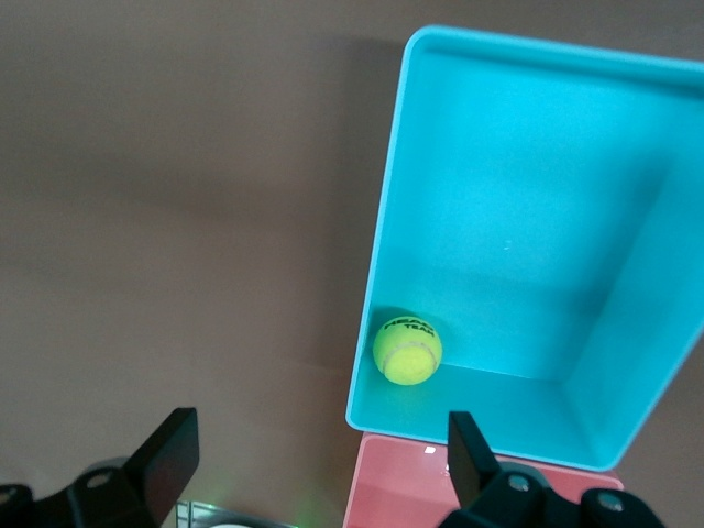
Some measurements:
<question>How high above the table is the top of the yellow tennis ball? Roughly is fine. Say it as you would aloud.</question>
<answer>Six centimetres.</answer>
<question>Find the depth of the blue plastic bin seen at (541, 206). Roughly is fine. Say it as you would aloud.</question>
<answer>Thirty-six centimetres.</answer>
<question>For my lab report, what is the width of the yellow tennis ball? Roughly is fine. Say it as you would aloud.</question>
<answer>Six centimetres.</answer>
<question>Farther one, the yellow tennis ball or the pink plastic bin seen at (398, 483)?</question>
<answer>The pink plastic bin.</answer>
